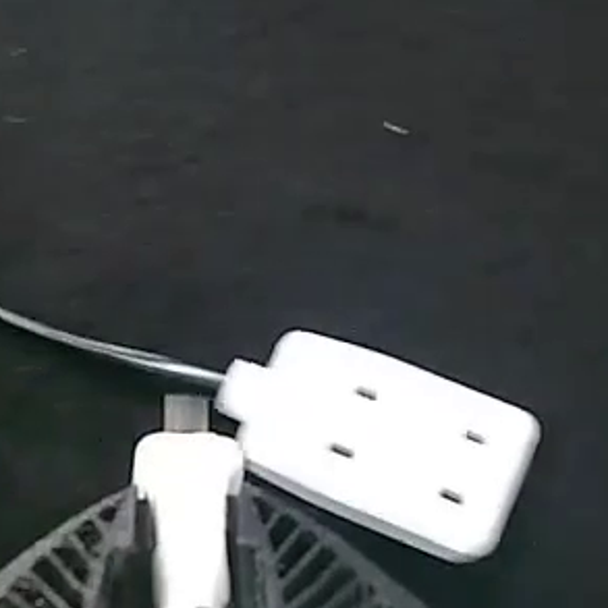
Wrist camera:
With 12 o'clock as straight ahead, which is closer to the direction of the white two-prong plug for a viewer in front of the camera looking back at it: 9 o'clock or 3 o'clock?
1) 3 o'clock
2) 9 o'clock
1
Which side should I shove the white two-prong plug from, left or right, so it slides out of the frame across the closer side edge?
1) left
2) right
2
Suppose the image is mirrored top-to-bottom; is the white outlet block at (x=393, y=443) then positioned higher in it than the white two-prong plug?
1) no
2) yes
1
